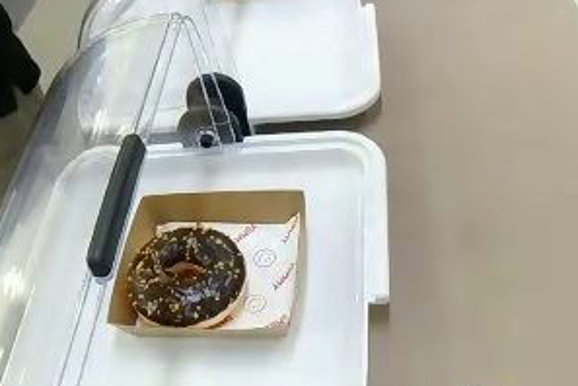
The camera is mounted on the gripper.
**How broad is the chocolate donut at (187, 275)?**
9.1 cm.

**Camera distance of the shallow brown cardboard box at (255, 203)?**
58.7 cm.

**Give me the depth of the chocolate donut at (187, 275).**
54.6 cm.

